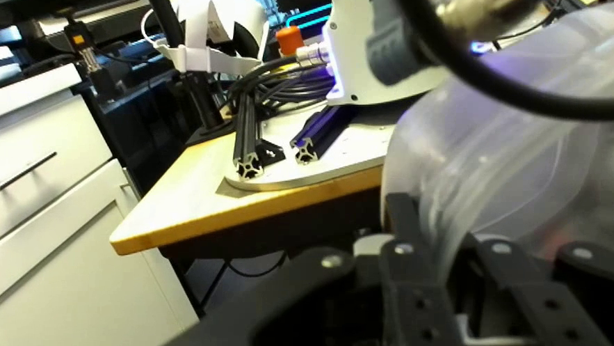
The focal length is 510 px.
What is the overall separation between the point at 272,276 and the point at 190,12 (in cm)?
75.6

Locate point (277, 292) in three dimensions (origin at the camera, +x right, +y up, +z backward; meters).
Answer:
(-0.006, -0.026, -0.111)

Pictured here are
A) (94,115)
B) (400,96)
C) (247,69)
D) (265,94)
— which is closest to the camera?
(400,96)

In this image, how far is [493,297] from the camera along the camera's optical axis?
0.119 m

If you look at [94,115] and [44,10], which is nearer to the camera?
[44,10]

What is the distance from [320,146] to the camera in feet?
1.737

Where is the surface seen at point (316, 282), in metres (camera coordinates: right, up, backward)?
(0.002, -0.026, -0.119)

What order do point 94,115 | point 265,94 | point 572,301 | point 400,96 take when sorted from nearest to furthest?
point 572,301, point 400,96, point 265,94, point 94,115

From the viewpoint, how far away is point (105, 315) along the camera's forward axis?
3.576 feet

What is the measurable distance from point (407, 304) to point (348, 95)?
0.481m

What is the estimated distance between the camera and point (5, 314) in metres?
0.857

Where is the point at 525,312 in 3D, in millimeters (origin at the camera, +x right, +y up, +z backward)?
(43, -27, -97)

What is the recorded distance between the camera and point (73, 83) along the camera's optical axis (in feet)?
3.527

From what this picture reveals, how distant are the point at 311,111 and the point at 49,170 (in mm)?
581

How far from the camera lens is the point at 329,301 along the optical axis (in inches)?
4.69

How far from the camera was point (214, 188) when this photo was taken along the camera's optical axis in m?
0.590

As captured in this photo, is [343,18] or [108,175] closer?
[343,18]

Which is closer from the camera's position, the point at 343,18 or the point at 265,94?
the point at 343,18

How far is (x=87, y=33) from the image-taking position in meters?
0.626

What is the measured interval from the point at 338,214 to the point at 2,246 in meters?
0.655

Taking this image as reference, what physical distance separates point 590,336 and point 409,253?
0.139ft

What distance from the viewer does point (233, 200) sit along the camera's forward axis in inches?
21.09

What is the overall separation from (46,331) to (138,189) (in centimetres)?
40.0
